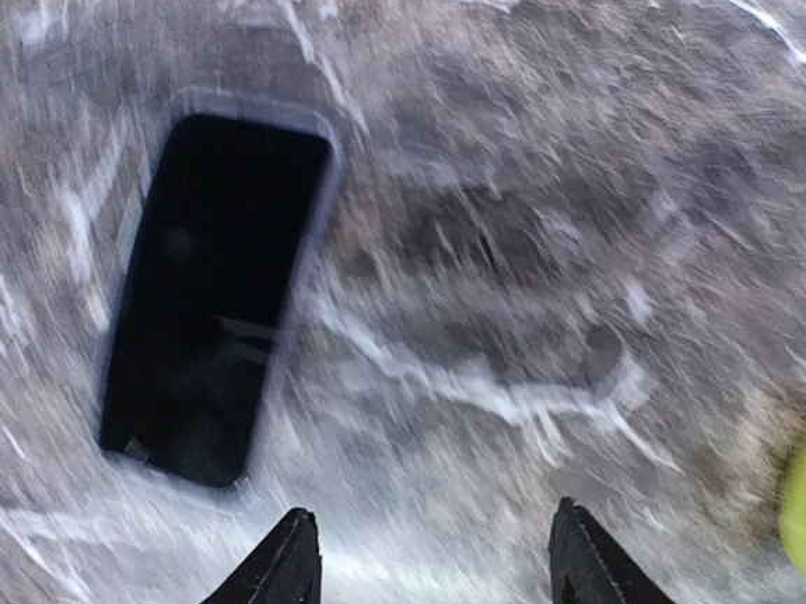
### Give the depth of the black phone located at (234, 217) relative to the camera. Measure in mm.
161 mm

### In the wrist camera image, what side-to-side and up-down translation aligns the tool tip with the black phone? Measure in mm.
left by 73 mm, then up by 41 mm

